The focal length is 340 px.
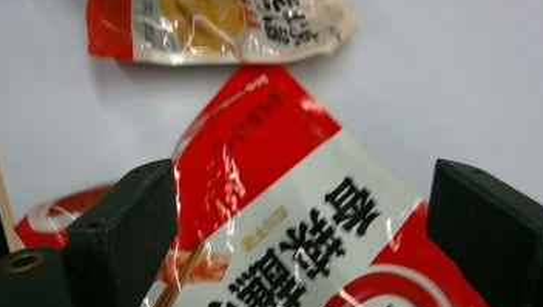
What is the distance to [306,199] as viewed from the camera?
0.524 feet

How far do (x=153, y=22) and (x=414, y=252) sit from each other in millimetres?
180

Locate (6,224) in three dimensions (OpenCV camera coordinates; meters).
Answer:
(-0.119, 0.032, 0.150)

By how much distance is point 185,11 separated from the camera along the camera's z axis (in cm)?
18.9

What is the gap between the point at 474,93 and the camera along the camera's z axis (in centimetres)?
22.2

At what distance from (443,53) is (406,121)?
0.240 ft

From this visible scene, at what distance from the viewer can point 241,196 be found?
0.15m

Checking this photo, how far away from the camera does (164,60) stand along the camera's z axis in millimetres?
176

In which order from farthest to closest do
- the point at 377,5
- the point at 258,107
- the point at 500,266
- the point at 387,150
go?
the point at 377,5, the point at 387,150, the point at 258,107, the point at 500,266

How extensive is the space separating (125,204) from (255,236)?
83mm

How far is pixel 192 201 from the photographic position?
0.461 ft

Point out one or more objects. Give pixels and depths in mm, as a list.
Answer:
- red pouch (295, 241): 152 mm

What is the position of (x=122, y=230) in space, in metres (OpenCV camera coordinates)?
(-0.030, 0.016, 0.067)

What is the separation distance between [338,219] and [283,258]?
0.03m

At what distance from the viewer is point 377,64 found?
0.22 m

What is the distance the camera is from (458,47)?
9.54 inches

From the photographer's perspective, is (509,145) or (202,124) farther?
(509,145)

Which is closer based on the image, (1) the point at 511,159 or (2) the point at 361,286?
(2) the point at 361,286
